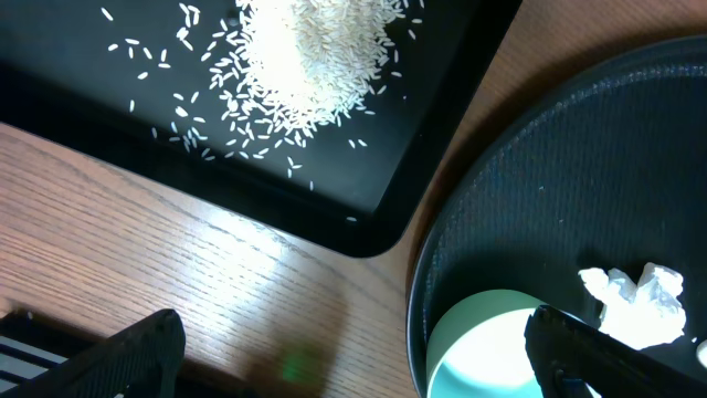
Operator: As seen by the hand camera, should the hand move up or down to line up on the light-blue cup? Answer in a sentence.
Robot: In the camera picture, the jaws need to travel toward the light-blue cup by going down.
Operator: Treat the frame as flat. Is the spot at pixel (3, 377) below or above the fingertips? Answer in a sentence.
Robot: In the frame, the spot at pixel (3, 377) is below the fingertips.
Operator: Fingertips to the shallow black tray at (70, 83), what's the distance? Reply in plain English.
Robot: Straight-line range from the fingertips to the shallow black tray at (70, 83): 222 mm.
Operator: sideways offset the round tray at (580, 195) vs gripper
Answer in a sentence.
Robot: The side offset from the fingertips to the round tray at (580, 195) works out to 156 mm to the right.
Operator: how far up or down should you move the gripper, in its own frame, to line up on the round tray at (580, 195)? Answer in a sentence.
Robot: The up/down move of the end effector in its own frame that lines it up with the round tray at (580, 195) is 34 mm down.
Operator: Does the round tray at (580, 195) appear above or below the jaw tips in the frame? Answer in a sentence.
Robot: In the frame, the round tray at (580, 195) is above the jaw tips.
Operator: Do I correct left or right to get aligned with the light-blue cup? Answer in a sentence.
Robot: To grasp the light-blue cup, the jaws have to slide right.
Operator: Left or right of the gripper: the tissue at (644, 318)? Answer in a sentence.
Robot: For alignment with the tissue at (644, 318), the direction of travel is right.
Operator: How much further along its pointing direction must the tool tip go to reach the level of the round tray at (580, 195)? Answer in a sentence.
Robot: The forward offset of the round tray at (580, 195) from the gripper's fingertips along the gripper's axis is 153 mm.
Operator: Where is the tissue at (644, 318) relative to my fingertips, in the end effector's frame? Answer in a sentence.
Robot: Measured from the fingertips in the tool frame, the tissue at (644, 318) lies 205 mm to the right, 114 mm down and 118 mm forward.
